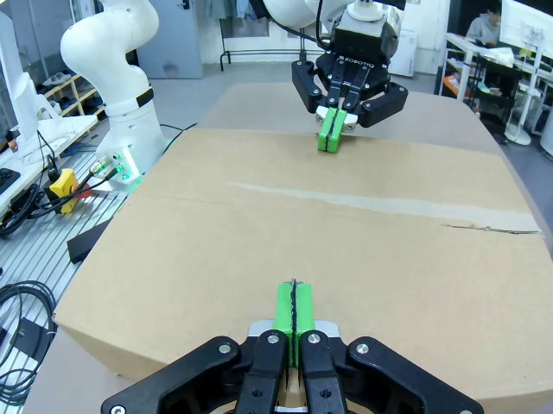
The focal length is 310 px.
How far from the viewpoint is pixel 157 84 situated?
3439 millimetres

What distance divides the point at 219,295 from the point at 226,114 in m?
0.496

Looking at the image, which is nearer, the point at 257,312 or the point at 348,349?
the point at 348,349

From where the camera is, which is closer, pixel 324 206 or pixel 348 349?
pixel 348 349

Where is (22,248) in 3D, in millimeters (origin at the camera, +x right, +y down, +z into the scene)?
(-588, 80, 544)

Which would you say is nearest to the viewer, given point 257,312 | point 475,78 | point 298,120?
point 257,312

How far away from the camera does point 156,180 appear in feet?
0.820

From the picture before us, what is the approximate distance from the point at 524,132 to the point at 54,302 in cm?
358.8

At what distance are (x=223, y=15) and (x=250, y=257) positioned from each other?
3959 millimetres

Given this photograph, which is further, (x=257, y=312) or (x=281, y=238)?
(x=281, y=238)

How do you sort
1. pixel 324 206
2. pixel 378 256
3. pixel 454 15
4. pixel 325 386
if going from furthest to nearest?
pixel 454 15, pixel 324 206, pixel 378 256, pixel 325 386

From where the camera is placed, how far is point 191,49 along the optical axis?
321.2 cm

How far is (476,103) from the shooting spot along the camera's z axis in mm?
2331

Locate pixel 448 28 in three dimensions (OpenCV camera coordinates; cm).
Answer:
(202.6, -220.2, 284.7)

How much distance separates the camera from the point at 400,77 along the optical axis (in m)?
3.344

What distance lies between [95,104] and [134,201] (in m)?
3.495

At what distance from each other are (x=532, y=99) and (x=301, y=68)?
3213 mm

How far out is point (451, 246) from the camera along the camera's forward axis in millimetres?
185

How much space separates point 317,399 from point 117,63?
63.6 centimetres

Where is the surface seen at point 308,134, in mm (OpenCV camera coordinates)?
(31, -79, 304)

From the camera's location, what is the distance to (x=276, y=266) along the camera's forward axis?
0.183 meters

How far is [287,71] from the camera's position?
340.8 cm

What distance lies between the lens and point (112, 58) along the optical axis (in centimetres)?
48.6
